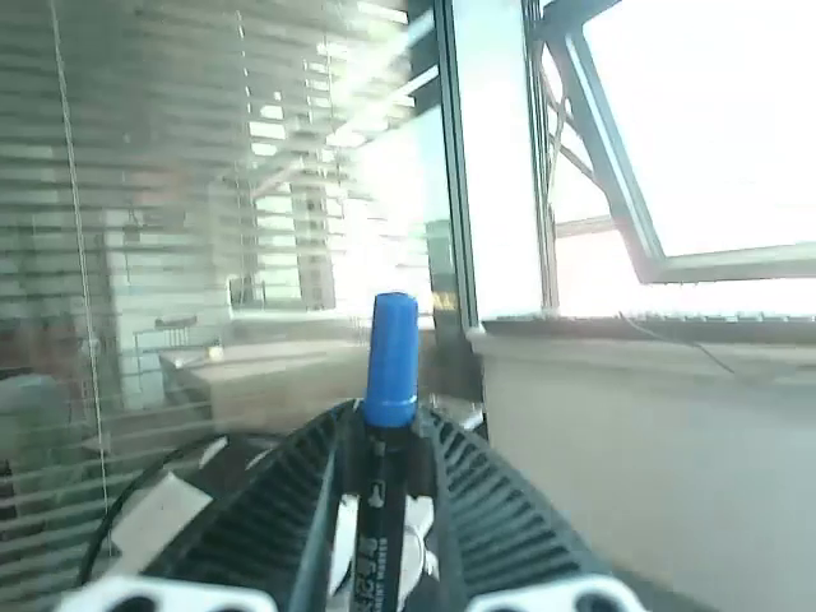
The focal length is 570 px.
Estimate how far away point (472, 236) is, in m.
0.926
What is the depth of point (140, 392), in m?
0.697
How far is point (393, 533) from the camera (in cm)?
12.1
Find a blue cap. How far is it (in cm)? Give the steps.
Pixel: (392, 358)
Edge pixels: (388, 428), (400, 292)
Apparent span = √((400 - 388)² + (428 - 292)²) = 137 px
Actual span ≈ 2.8 cm
Depth = focal length · actual span / apparent span = 570 · 2.8 / 137 = 11.6 cm
